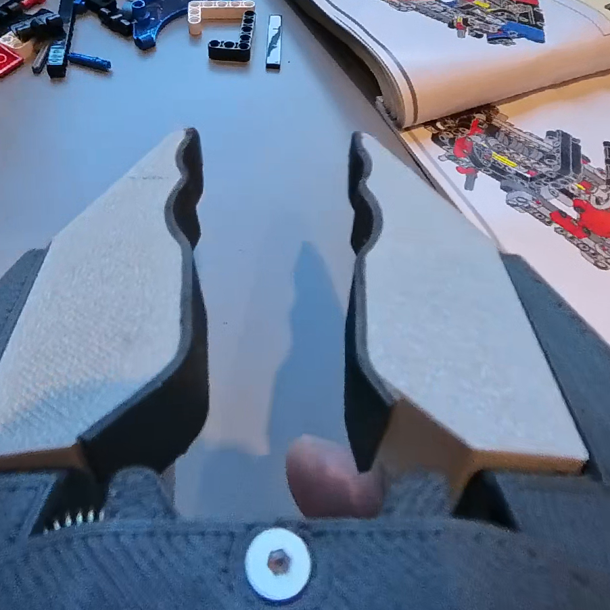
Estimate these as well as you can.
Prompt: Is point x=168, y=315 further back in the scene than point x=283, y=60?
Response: No

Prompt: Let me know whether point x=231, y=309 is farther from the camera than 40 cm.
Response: No

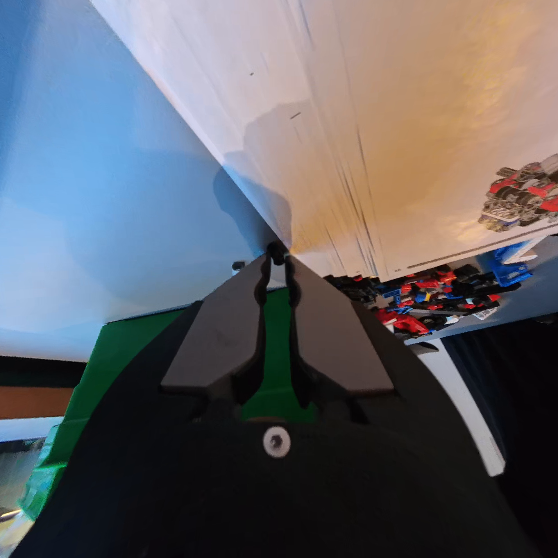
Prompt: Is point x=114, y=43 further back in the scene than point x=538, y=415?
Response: No

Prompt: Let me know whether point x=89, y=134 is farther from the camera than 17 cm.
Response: No

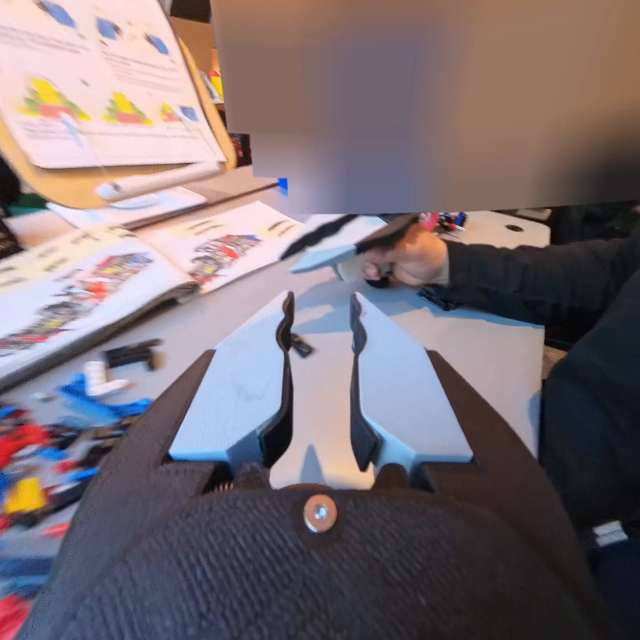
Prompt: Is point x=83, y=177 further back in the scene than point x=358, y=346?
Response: Yes

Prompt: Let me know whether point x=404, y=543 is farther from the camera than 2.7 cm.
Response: Yes

